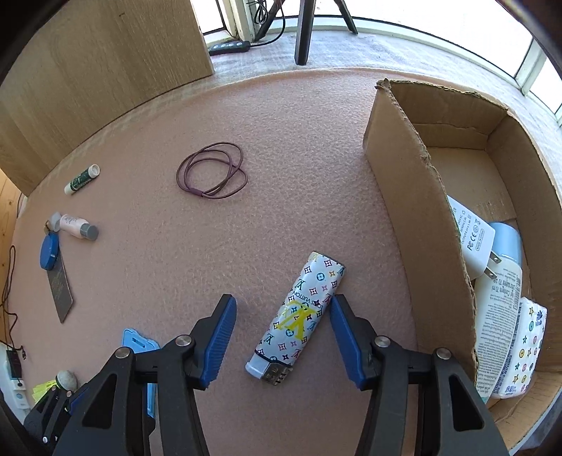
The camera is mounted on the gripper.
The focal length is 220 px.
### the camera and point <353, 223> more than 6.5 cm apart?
Yes

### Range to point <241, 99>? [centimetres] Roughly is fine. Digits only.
18

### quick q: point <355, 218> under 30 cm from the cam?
Yes

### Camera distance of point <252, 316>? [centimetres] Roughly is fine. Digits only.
13

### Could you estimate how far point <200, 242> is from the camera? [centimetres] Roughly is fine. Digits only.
14

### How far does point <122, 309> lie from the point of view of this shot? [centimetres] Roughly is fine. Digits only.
13

